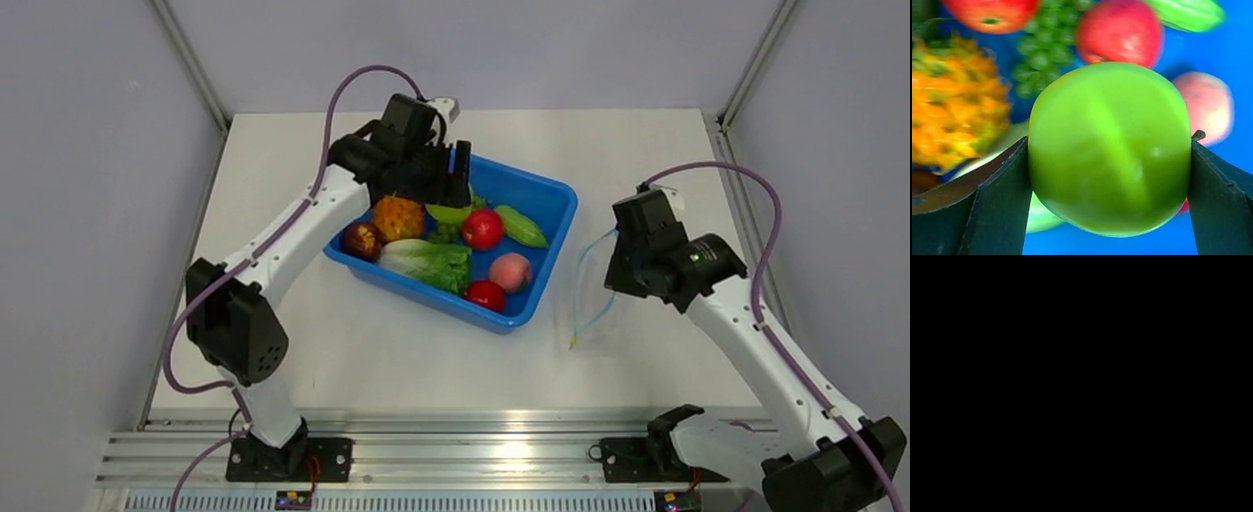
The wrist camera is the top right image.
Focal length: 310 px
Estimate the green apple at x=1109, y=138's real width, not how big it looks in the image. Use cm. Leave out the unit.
6.3
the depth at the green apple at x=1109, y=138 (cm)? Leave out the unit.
11.2
